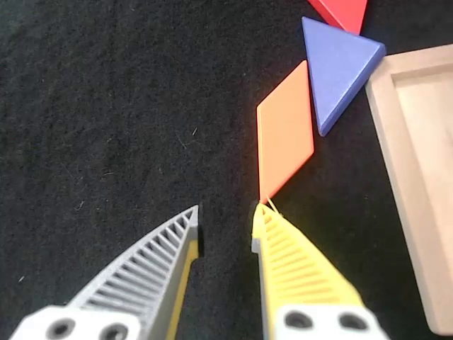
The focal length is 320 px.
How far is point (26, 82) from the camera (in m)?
0.185
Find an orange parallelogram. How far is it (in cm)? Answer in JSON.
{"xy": [284, 135], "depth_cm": 15.1}
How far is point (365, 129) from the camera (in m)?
0.151
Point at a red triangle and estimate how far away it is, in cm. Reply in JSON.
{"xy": [339, 10], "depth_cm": 16.4}
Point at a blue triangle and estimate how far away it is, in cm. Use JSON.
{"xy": [336, 71], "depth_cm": 15.4}
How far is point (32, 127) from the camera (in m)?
0.176
